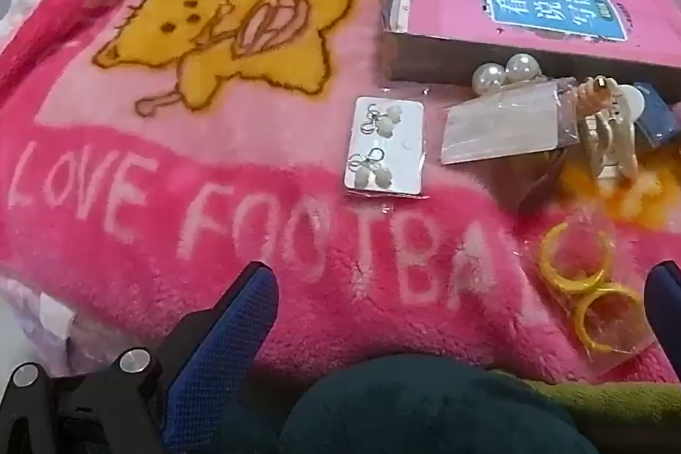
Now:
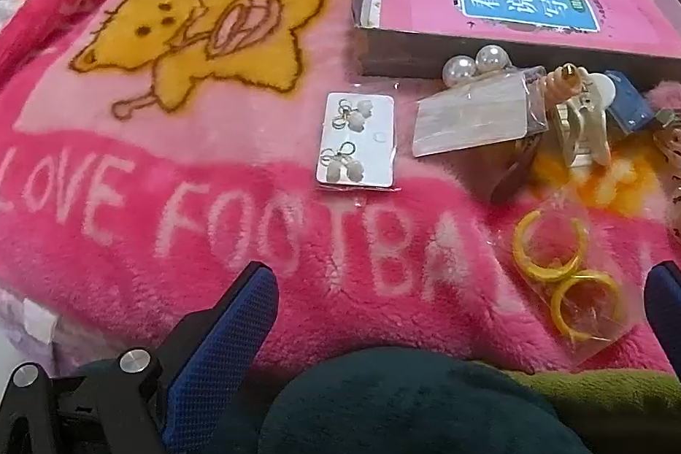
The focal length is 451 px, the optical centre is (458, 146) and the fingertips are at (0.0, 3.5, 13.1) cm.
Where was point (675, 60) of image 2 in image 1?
out of view
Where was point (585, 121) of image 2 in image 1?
[614, 133]
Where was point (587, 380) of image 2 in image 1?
[607, 392]
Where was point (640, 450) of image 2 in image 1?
out of view
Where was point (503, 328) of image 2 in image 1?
[527, 339]
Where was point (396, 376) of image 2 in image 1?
[419, 384]
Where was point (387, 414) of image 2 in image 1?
[410, 423]
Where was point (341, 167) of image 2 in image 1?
[369, 174]
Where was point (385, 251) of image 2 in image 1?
[411, 259]
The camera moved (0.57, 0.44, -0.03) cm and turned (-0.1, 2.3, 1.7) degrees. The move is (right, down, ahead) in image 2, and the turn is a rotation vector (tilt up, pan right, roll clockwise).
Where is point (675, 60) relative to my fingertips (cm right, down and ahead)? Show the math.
Match in image 1: out of view, so can't triangulate
Depth ~ 30.4 cm
Right of the camera ~ 16.1 cm
Down from the camera ~ -6.3 cm
From the fingertips = (right, down, depth) - fingertips = (16.1, -6.3, 30.4) - (0.0, 3.5, 13.1) = (16.1, -9.8, 17.3) cm
Between the fingers? no
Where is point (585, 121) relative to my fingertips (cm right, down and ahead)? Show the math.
Match in image 1: (614, 133)
Lens distortion: small
With the camera's turn undone = (614, 133) rotated by (0.1, -2.3, -1.7) degrees = (594, 128)
Shift in x = 594 - 585 = 9 px, too small to triangulate
Depth ~ 25.5 cm
Right of the camera ~ 7.4 cm
Down from the camera ~ -1.4 cm
From the fingertips = (right, down, depth) - fingertips = (7.4, -1.4, 25.5) - (0.0, 3.5, 13.1) = (7.4, -4.9, 12.4) cm
Between the fingers? no
